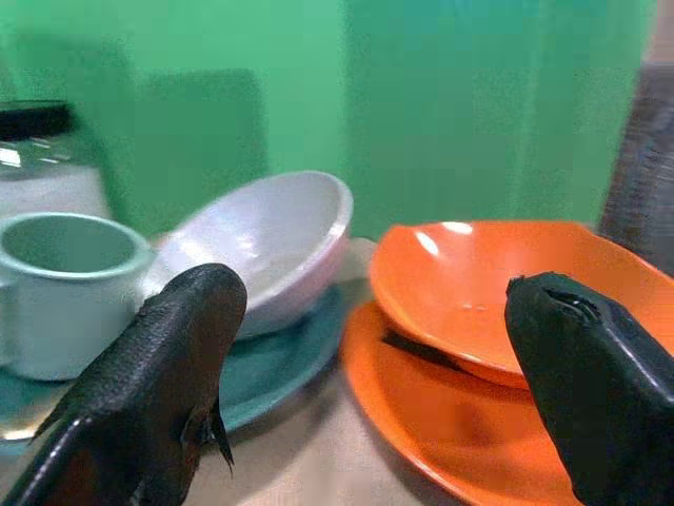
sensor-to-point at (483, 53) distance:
33.3 cm
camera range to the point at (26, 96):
39.5 cm
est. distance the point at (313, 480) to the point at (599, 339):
15.8 cm
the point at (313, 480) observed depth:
18.8 cm
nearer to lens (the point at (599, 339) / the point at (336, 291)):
the point at (599, 339)
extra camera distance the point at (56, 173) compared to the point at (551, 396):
27.2 cm
